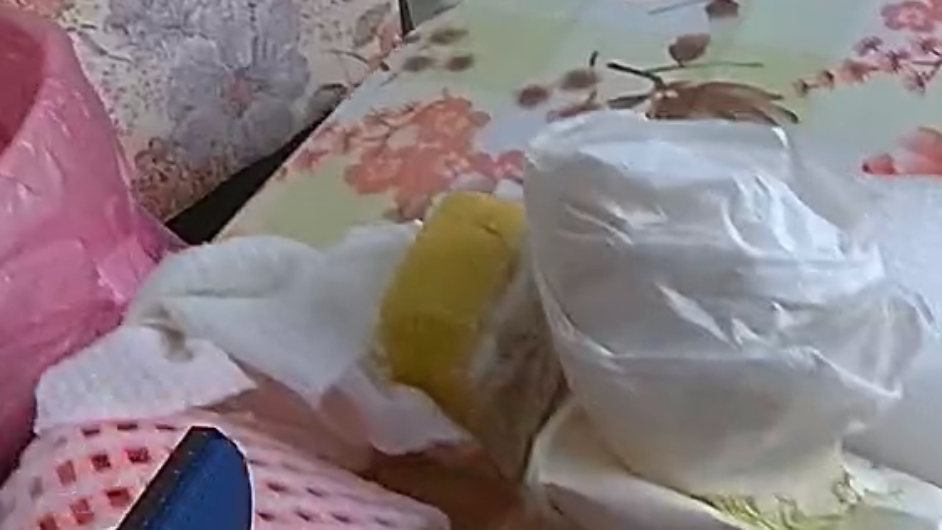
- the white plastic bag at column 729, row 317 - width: 2.7 inches
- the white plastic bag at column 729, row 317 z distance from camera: 6.9 inches
